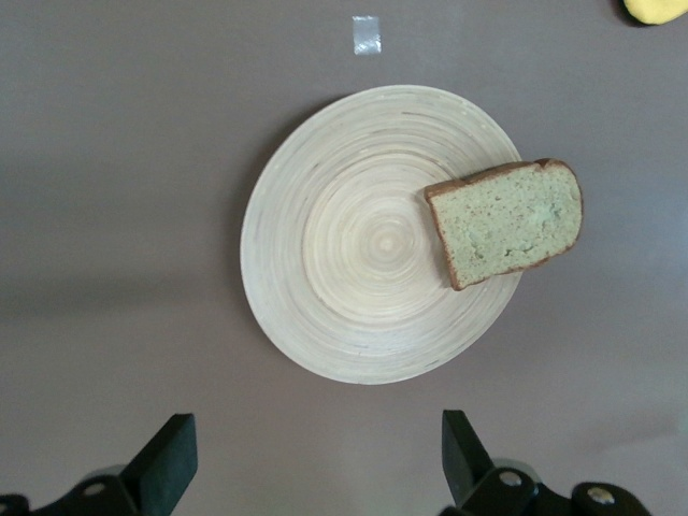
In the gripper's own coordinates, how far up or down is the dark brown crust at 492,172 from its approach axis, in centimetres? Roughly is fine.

It's 13cm up in the gripper's frame.

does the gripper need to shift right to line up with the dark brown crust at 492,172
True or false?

True

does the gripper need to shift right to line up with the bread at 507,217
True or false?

True

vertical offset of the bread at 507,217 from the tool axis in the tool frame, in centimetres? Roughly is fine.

It's 8cm up.

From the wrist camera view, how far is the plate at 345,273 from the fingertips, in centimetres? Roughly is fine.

Close to 27cm.

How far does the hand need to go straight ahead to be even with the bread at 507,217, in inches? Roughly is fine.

Approximately 10in.

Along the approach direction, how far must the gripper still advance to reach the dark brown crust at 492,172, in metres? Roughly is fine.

About 0.25m along the axis.

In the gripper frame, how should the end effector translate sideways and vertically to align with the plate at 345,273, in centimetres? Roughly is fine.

It's 1cm right and 3cm up in the gripper's frame.

